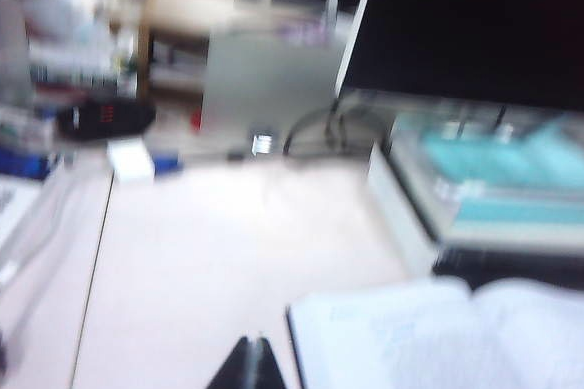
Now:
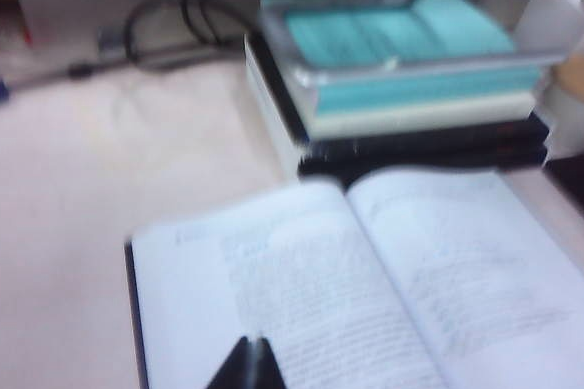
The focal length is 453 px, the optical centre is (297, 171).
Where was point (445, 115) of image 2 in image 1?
[560, 240]
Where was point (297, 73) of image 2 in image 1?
[436, 186]
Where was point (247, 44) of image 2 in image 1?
[377, 152]
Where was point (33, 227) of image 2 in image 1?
[211, 284]
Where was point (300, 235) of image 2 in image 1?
[442, 329]
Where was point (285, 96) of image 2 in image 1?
[417, 202]
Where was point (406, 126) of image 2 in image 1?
[526, 244]
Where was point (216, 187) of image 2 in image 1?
[355, 273]
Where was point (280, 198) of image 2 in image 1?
[418, 292]
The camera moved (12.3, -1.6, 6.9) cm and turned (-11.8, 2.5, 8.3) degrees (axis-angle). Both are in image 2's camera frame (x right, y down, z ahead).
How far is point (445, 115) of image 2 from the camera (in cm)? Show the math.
In image 1: (560, 240)
Lens distortion: small
Without the rotation = (560, 240) rotated by (11.8, -2.5, -8.3) degrees = (534, 110)
Shift in x = 534 - 445 = 89 px
Pixels from centre = 534 - 297 = 237 px
Depth = (focal length * move right - pixels from centre * move ahead) / shift = (453 * 12.3 - 237 * 6.9) / 89 = (5571.9 - 1635.3) / 89 = 3936.6 / 89 = 44.2 cm
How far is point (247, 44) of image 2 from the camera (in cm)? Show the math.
In image 1: (377, 152)
Lens distortion: small
Without the rotation = (377, 152) rotated by (11.8, -2.5, -8.3) degrees = (349, 47)
Shift in x = 349 - 247 = 102 px
Pixels from centre = 349 - 297 = 52 px
Depth = (focal length * move right - pixels from centre * move ahead) / shift = (453 * 12.3 - 52 * 6.9) / 102 = (5571.9 - 358.8) / 102 = 5213.1 / 102 = 51.1 cm
